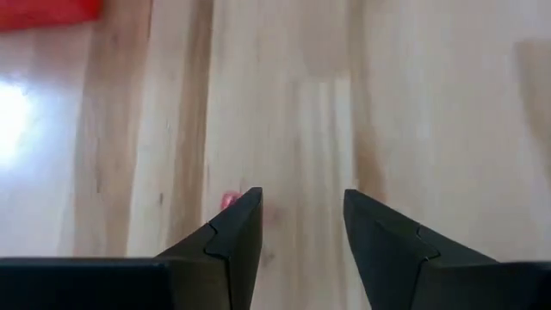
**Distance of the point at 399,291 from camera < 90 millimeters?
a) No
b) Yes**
b

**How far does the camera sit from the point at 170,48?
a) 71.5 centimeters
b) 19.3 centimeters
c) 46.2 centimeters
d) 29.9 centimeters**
b

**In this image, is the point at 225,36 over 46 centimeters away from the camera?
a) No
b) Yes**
a

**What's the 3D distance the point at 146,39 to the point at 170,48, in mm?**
20 millimeters.

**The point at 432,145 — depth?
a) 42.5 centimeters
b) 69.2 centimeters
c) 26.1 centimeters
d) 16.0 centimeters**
d

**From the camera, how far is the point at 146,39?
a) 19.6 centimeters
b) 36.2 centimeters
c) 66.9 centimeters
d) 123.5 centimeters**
a

